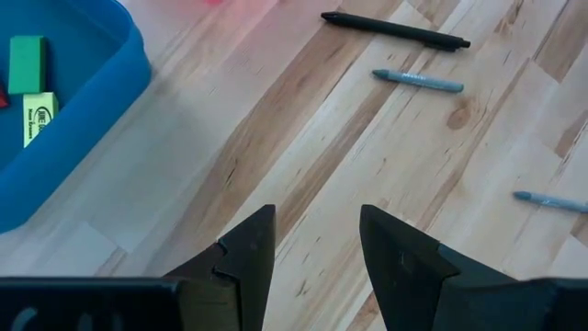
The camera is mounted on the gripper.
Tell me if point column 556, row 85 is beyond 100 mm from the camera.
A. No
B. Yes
B.

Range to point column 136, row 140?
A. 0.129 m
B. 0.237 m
B.

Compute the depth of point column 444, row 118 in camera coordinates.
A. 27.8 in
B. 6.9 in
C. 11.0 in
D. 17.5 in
C.

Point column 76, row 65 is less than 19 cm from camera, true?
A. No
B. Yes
A.

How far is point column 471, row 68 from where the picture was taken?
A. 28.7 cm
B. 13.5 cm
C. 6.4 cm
A.

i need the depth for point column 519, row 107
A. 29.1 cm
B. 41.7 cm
A.

